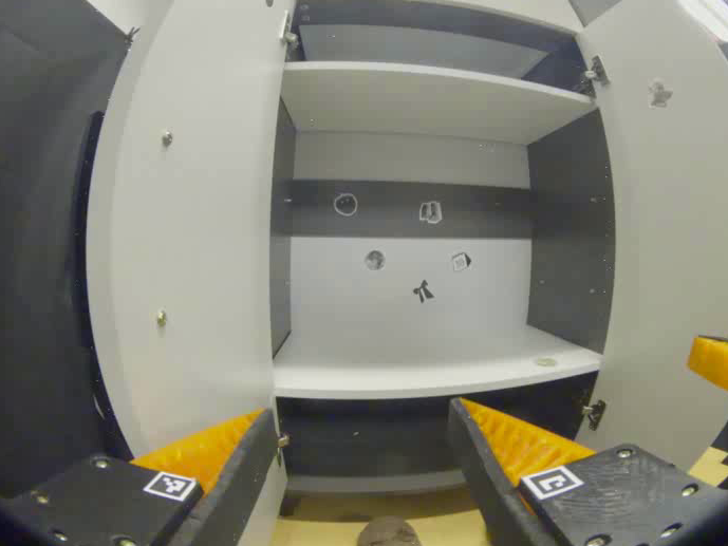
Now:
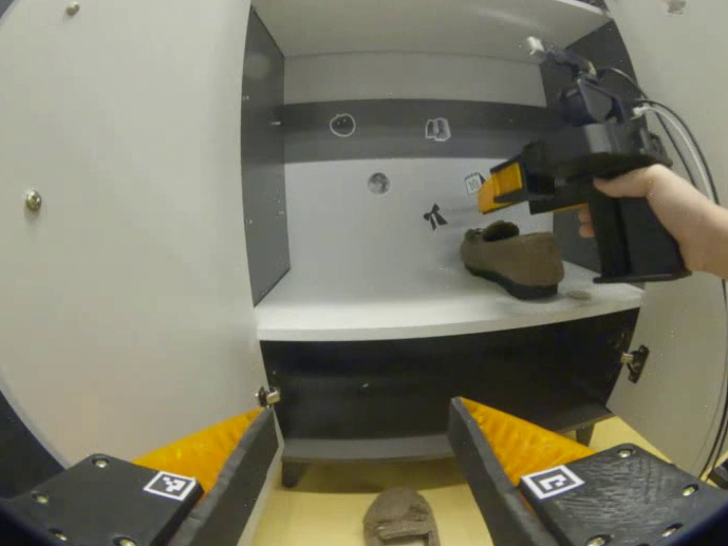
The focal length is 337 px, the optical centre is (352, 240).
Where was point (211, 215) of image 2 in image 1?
[248, 298]
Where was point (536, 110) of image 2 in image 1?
[520, 192]
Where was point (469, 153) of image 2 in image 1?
[457, 234]
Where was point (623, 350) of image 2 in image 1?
[585, 404]
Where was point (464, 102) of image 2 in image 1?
[455, 186]
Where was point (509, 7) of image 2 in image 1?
[504, 99]
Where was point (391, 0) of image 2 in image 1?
[401, 94]
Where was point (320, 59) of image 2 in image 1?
[330, 139]
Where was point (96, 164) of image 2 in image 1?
[184, 273]
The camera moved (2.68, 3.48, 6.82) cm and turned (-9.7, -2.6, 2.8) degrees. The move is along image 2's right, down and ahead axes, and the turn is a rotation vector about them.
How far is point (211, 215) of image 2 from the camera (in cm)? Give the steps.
Same point in image 1: (248, 298)
Lens distortion: too large to triangulate
Estimated depth: about 24.2 cm
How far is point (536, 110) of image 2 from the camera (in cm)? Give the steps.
Same point in image 1: (520, 192)
Lens distortion: too large to triangulate
Estimated depth: about 49.0 cm
